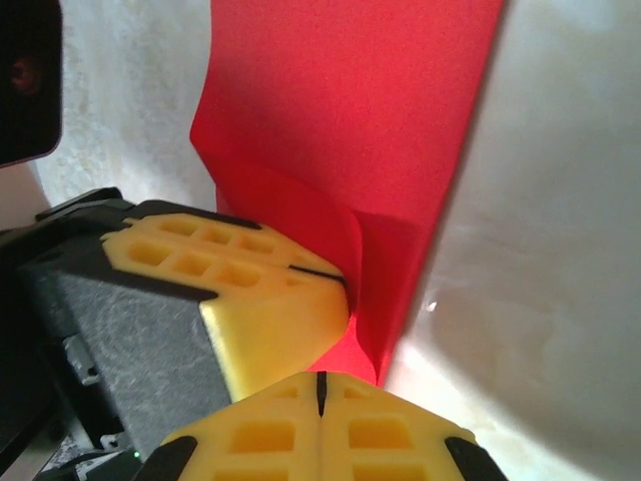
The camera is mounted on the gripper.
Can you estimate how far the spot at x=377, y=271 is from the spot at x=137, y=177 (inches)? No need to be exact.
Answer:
About 7 inches apart.
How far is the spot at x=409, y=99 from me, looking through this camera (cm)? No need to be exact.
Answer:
Roughly 8 centimetres.
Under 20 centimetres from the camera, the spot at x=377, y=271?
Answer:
Yep
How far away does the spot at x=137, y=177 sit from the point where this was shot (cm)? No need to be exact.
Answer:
Estimated at 23 centimetres.
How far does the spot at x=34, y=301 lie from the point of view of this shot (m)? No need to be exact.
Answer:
Estimated at 0.10 metres.
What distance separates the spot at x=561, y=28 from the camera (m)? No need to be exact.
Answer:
It's 0.06 metres away.
